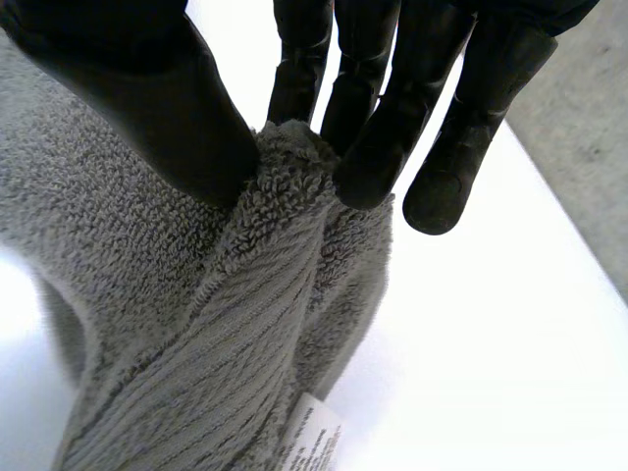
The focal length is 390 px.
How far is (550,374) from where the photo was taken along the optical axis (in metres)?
0.38

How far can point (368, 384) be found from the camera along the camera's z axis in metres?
0.27

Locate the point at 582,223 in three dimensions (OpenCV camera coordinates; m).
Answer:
(0.409, -0.014, 0.576)

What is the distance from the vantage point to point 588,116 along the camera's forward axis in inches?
21.50

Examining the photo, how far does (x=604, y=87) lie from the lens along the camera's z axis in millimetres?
526

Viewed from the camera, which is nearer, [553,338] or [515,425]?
[515,425]

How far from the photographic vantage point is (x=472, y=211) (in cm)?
44.3

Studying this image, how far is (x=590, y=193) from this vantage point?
1.846 feet

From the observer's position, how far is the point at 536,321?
408mm

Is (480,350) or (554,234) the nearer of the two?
(480,350)

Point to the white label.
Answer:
(311, 438)

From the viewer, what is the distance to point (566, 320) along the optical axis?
444mm

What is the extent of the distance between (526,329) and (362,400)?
0.23 m

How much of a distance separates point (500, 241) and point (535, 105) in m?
0.28

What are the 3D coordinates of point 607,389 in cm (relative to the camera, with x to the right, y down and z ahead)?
(32.8, 17.3, 42.2)

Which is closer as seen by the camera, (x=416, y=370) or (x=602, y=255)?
(x=416, y=370)

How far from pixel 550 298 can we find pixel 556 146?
0.27 metres

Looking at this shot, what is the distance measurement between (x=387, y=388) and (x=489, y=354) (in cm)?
12.7
